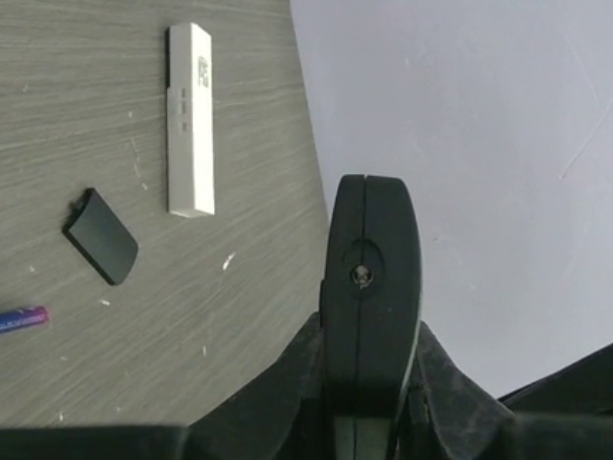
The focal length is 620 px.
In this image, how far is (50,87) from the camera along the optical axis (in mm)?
391

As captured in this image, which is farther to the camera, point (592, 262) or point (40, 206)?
point (592, 262)

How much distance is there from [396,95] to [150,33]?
0.38m

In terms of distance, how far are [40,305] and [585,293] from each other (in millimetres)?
669

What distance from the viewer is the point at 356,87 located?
31.67 inches

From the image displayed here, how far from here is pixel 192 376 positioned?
1.627 ft

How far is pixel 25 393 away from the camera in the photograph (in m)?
0.35

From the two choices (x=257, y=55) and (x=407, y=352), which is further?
(x=257, y=55)

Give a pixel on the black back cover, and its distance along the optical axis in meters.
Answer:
(102, 236), 0.413 meters

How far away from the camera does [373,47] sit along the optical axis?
0.79 metres

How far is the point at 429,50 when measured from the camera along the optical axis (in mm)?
767

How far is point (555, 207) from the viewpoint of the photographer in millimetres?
769

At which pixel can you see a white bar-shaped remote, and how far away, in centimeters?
[187,117], 49.5 centimeters

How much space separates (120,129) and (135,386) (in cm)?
17.8

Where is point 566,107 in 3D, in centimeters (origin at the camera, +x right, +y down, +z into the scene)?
(32.2, -15.1, 73.5)

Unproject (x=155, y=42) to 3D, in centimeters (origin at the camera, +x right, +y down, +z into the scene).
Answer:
(-11.6, -14.6, 50.0)

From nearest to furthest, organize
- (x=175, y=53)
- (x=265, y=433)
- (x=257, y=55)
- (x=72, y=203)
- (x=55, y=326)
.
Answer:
(x=265, y=433) → (x=55, y=326) → (x=72, y=203) → (x=175, y=53) → (x=257, y=55)

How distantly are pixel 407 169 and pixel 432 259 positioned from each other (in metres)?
0.13

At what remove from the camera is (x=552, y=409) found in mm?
211
